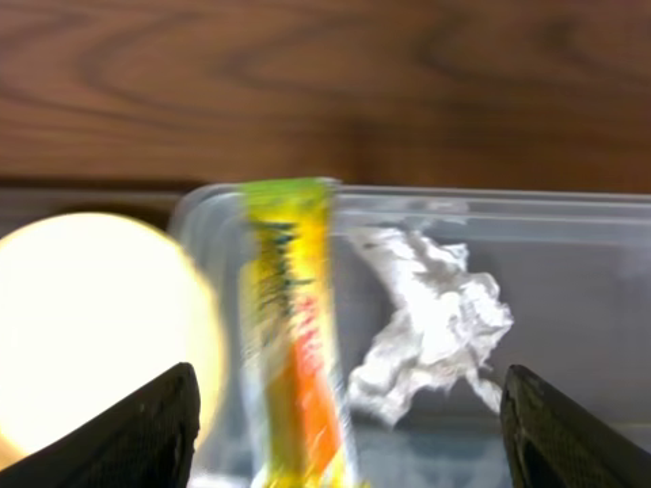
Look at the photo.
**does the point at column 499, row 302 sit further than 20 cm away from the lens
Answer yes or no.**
Yes

